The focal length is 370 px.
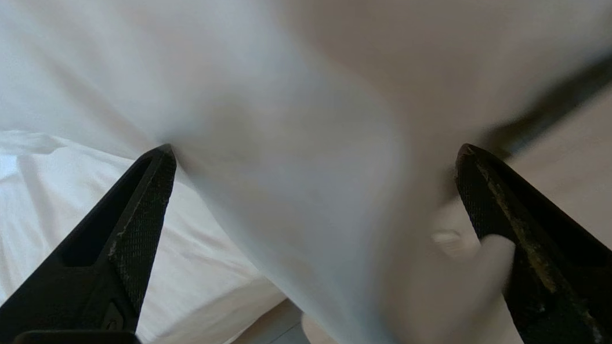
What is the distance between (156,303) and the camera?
376mm

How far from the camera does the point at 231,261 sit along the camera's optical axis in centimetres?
33.0

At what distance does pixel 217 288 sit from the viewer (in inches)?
13.47

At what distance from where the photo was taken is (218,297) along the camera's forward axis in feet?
1.135

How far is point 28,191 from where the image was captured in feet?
1.539

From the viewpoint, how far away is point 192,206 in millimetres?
336

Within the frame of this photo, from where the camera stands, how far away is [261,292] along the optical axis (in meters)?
0.345

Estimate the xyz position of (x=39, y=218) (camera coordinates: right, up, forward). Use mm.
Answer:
(-341, -60, 457)

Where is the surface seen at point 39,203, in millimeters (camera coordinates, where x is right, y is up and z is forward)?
(-341, -41, 456)

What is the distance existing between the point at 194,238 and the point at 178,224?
2.0 cm

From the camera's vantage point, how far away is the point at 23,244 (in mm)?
481

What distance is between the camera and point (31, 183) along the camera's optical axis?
1.521ft

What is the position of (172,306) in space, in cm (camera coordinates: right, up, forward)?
(-13.4, -13.5, 36.7)
